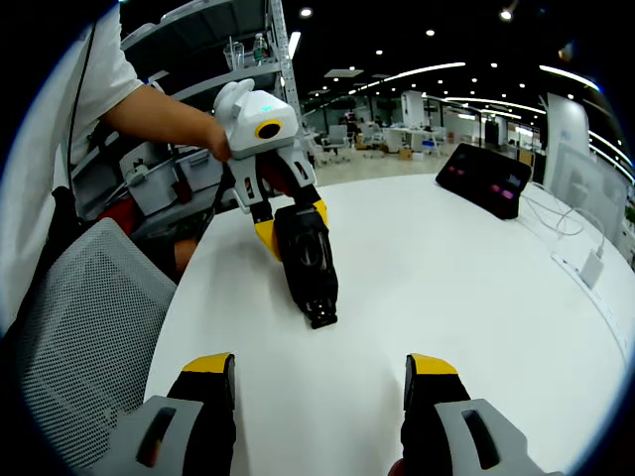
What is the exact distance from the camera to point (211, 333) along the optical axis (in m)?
0.187

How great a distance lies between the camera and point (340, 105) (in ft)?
15.808

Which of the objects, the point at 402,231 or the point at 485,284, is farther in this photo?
the point at 402,231

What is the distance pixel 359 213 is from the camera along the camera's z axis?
0.365m

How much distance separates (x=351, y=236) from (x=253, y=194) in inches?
6.07

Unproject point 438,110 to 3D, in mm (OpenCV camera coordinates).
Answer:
(3246, -3874, 4092)

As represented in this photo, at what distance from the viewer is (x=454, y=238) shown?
0.262 metres

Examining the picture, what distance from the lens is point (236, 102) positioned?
0.159 metres

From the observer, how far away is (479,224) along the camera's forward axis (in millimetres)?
281

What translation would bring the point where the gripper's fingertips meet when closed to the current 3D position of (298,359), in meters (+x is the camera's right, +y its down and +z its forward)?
(-0.021, 0.026, 0.031)

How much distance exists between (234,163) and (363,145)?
16.281 feet

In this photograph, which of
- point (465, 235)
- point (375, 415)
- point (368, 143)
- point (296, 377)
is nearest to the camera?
point (375, 415)

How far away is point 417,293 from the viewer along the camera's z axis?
0.645 feet

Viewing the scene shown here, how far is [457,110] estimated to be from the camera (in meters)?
3.754

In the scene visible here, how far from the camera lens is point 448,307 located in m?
0.170

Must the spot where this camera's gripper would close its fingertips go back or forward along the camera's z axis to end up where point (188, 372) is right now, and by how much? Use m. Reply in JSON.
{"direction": "back", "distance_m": 0.054}

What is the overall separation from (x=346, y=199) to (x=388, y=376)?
0.361 meters

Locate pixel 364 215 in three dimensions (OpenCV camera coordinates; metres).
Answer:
(0.078, -0.063, 0.354)

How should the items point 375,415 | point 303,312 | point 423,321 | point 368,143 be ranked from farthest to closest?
point 368,143 > point 303,312 > point 423,321 > point 375,415

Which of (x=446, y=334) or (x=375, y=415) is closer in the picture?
(x=375, y=415)

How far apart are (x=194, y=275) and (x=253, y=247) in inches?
4.11

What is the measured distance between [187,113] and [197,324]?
29.1 cm

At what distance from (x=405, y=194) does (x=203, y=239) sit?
431mm

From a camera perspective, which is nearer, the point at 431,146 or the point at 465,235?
the point at 465,235

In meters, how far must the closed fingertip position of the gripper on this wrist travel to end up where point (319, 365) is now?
0.038

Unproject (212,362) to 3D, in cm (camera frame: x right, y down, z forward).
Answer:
(-5.3, 5.5, 8.4)

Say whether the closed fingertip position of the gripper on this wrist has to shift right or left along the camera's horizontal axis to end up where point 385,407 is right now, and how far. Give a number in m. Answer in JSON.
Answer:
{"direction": "right", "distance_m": 0.042}
